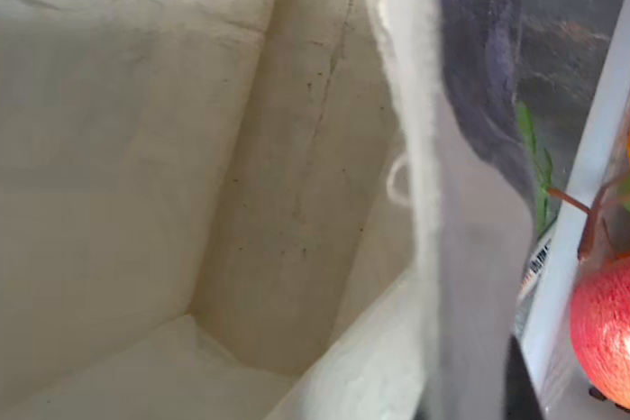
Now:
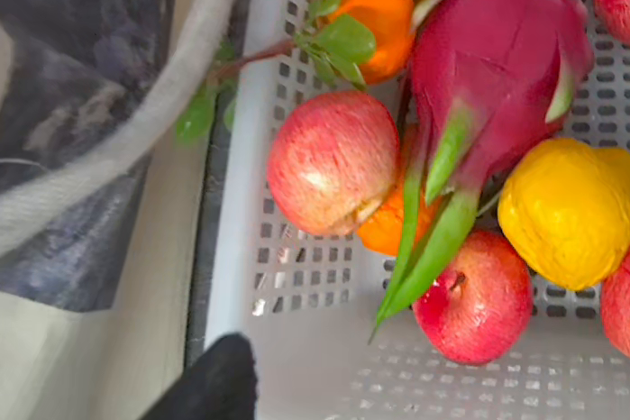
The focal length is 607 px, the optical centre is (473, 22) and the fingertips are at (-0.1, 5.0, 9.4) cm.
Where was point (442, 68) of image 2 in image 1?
out of view
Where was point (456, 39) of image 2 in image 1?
out of view
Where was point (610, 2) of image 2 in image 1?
out of view
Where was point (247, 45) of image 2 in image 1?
[573, 175]
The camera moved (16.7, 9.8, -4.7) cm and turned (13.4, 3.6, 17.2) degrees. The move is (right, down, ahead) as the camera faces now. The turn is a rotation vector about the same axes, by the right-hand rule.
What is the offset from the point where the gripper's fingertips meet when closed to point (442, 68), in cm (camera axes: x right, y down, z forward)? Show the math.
Same point in image 1: out of view, so can't triangulate
Estimated depth ≈ 29.6 cm
Right of the camera = (x - centre x) × depth / focal length = (442 - 473) × 29.6 / 607 = -1.5 cm
Down from the camera = (y - centre y) × depth / focal length = (68 - 22) × 29.6 / 607 = 2.2 cm
Offset = (right, down, depth) - fingertips = (-1.5, 2.2, 29.6) - (-0.1, 5.0, 9.4) = (-1.4, -2.8, 20.2) cm
Would the fingertips close on that exact spot? no
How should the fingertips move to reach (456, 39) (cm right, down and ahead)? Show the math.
Same point in image 1: out of view, so can't triangulate
Estimated depth ≈ 29.7 cm
Right of the camera = (x - centre x) × depth / focal length = (456 - 473) × 29.7 / 607 = -0.8 cm
Down from the camera = (y - centre y) × depth / focal length = (39 - 22) × 29.7 / 607 = 0.8 cm
Offset = (right, down, depth) - fingertips = (-0.8, 0.8, 29.7) - (-0.1, 5.0, 9.4) = (-0.7, -4.2, 20.3) cm
Would the fingertips close on that exact spot? no
